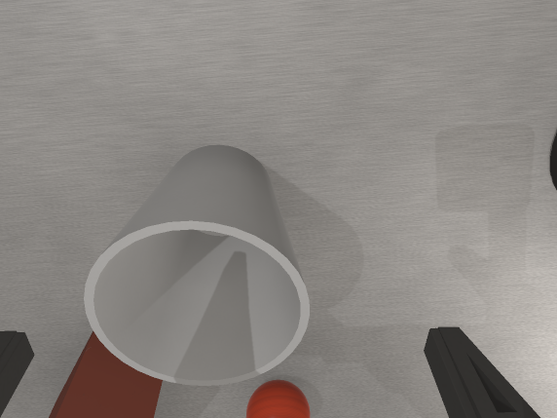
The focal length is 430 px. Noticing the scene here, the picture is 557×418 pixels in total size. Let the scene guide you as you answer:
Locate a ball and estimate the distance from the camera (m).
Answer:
(278, 410), 0.255 m

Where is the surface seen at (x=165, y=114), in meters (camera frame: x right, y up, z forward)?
(-0.050, 0.042, 0.190)

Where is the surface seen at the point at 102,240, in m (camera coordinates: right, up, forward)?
(-0.091, -0.016, 0.224)

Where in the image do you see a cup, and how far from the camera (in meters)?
(201,277), 0.197 meters

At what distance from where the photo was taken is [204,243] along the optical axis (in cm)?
21.4

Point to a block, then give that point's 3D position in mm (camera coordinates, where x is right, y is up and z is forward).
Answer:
(104, 398), at (-86, -94, 217)

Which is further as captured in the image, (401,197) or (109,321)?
(401,197)

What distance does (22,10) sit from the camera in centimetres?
16.7

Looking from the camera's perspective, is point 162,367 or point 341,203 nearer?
point 162,367

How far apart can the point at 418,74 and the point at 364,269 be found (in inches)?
4.19

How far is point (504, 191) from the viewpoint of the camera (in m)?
0.215

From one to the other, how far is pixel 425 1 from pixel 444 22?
12mm

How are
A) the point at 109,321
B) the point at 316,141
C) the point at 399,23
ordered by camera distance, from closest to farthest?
the point at 109,321, the point at 399,23, the point at 316,141

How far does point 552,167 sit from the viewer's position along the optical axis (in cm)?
20.1

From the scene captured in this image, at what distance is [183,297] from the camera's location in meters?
0.186

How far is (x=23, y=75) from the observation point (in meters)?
0.180

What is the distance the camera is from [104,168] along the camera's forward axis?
0.666 ft

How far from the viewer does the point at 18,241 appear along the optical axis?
22.3cm

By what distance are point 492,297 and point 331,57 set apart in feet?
0.557

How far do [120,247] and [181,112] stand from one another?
3.22 inches
